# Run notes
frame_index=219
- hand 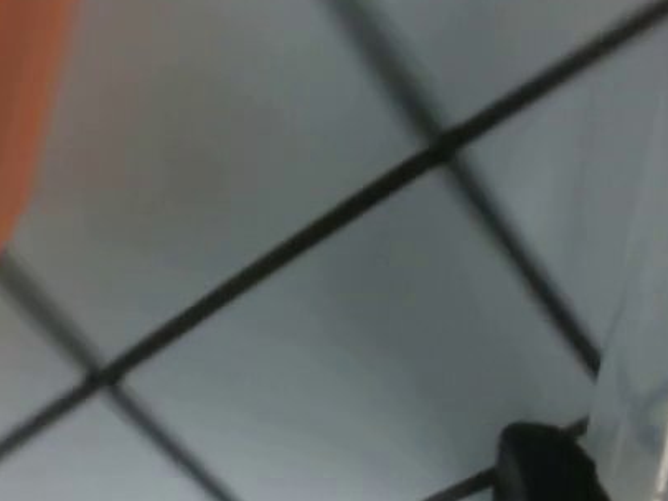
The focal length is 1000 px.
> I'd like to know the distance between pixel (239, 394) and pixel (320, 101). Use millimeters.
38
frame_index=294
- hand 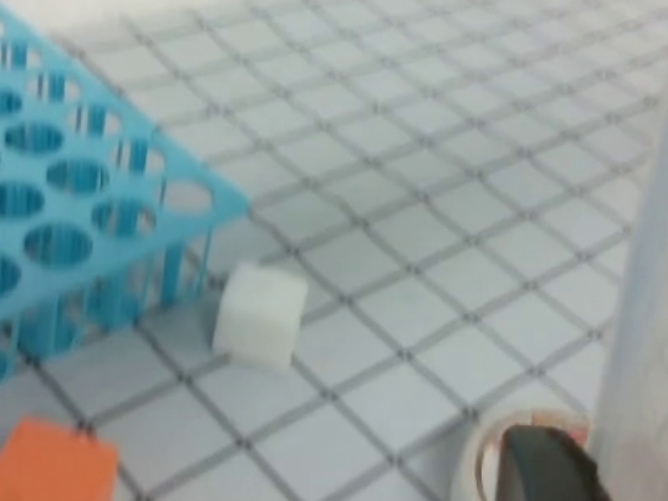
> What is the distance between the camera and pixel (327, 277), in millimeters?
495
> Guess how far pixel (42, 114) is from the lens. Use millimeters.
458
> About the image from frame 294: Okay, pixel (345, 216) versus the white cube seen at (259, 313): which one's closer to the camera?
white cube seen at (259, 313)
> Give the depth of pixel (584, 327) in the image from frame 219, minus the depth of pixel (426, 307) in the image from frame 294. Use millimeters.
-378
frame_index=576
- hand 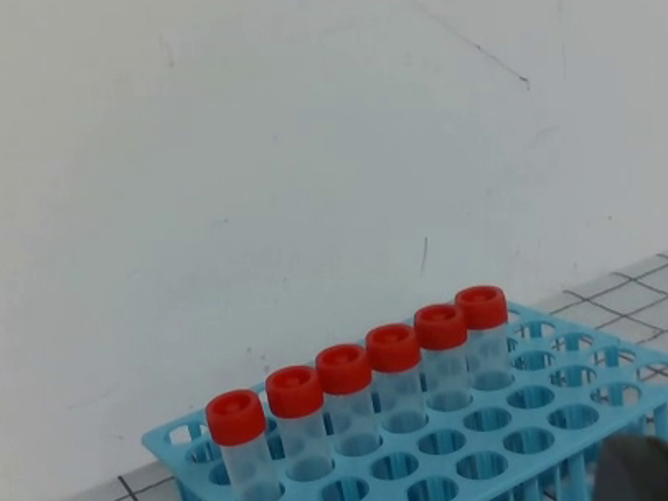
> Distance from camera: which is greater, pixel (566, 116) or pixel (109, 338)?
pixel (566, 116)
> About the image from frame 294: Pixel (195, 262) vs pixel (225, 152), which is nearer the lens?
pixel (195, 262)
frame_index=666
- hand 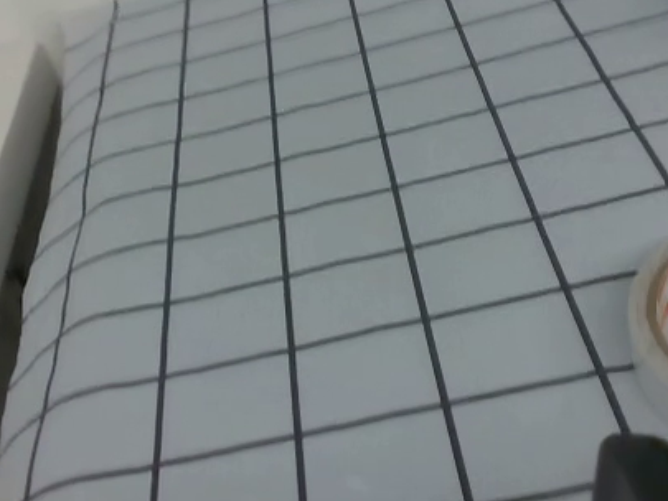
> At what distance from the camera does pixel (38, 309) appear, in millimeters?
421
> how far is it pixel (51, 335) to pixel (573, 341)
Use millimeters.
204
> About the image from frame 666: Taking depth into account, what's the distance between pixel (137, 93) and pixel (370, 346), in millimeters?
254
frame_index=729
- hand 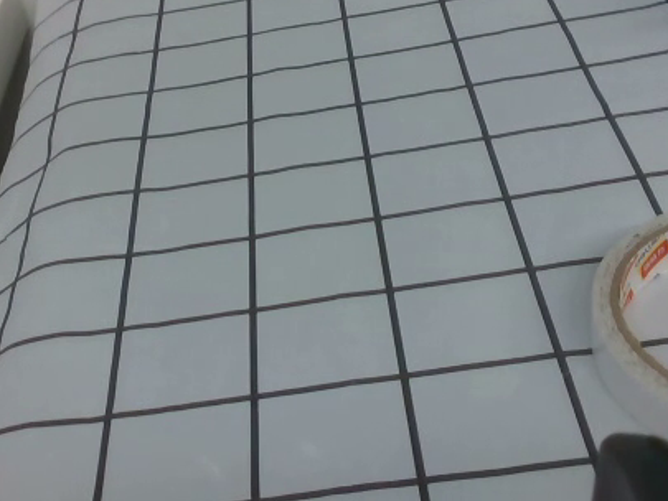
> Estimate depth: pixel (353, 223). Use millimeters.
380
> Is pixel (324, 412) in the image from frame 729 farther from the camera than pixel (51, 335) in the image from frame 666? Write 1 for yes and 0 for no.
0
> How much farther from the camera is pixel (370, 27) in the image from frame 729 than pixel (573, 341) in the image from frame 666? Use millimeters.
169
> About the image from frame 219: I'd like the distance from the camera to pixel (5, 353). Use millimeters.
117
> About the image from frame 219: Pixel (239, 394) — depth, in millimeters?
120
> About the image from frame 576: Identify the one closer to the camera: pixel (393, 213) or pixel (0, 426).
pixel (0, 426)
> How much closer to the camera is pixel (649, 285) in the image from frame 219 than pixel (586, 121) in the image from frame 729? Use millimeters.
298
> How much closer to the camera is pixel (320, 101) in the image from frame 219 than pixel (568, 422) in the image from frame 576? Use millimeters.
463
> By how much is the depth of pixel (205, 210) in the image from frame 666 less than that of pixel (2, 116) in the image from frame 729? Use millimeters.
132
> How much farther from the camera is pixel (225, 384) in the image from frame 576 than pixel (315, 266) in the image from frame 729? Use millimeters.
343
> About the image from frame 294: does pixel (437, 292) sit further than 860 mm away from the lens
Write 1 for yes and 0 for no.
0
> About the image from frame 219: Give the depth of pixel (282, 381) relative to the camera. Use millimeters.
119
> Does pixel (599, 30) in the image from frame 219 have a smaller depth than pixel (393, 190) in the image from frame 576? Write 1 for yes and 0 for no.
1
